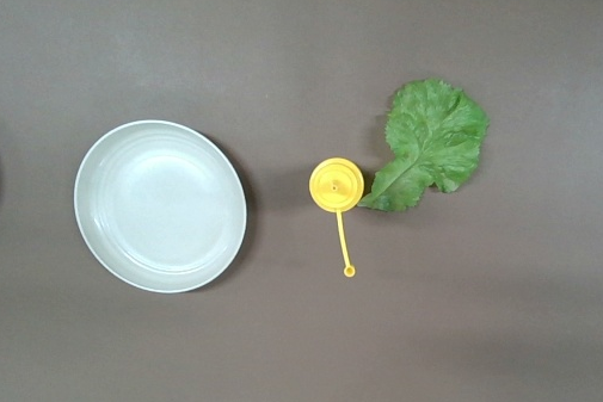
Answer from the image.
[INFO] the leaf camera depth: 52 centimetres
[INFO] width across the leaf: 10 centimetres
